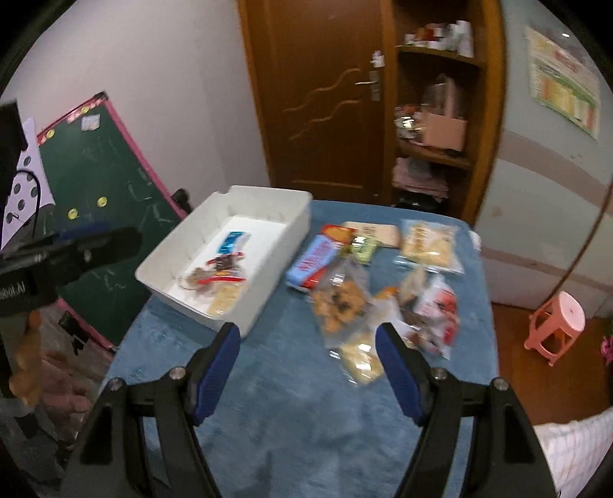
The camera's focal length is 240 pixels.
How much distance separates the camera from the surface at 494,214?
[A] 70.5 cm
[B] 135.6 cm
A
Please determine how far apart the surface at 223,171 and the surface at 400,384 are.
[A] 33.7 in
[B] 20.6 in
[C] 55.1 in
C
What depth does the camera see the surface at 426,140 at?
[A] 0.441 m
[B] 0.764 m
B
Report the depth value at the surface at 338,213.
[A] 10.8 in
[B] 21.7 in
B
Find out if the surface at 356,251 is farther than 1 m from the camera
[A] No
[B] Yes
A
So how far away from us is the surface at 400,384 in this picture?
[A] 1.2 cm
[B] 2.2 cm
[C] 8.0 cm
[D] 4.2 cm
C
